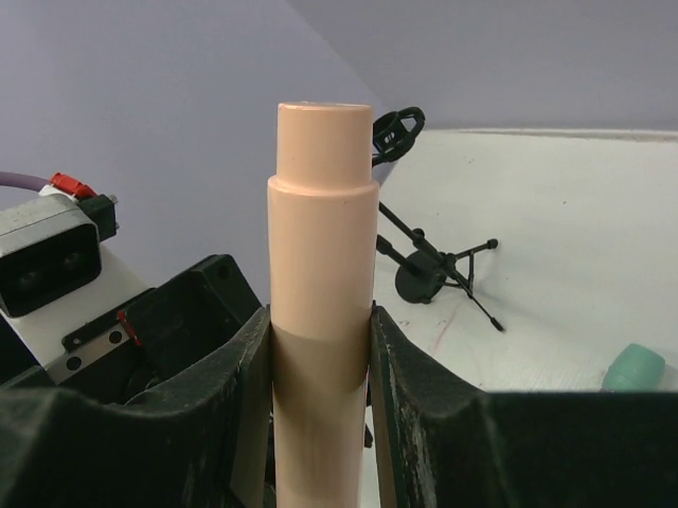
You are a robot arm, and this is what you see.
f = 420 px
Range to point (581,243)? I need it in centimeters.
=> 60.4 centimeters.
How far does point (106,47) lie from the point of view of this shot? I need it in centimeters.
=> 72.3 centimeters.
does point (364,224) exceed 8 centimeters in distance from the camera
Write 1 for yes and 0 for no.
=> 1
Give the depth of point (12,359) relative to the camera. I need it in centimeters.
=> 21.0 centimeters.
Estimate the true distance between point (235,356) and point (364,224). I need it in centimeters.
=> 4.7 centimeters.
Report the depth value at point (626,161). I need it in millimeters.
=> 618 millimeters.
